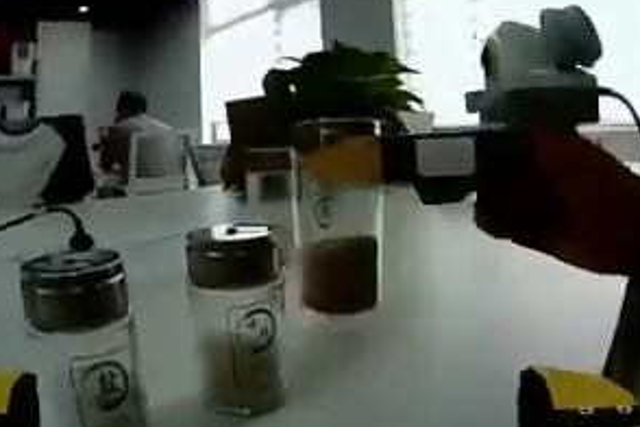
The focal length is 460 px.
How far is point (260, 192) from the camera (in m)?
0.479
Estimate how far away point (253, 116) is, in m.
1.180
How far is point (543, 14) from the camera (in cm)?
22.3
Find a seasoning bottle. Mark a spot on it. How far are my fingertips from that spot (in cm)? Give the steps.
Where the fingertips would meet: at (274, 353), depth ≈ 12.4 cm
Seasoning bottle: at (231, 260), depth ≈ 19.8 cm
Ahead = object depth − fingertip depth = 19.8 − 12.4 = 7.4 cm
Right of the fingertips ≈ -2.0 cm
Down from the fingertips ≈ -1.4 cm
Total distance = √(ahead² + right² + down²) = √(7.4² + (-2.0)² + (-1.4)²) = 7.8 cm
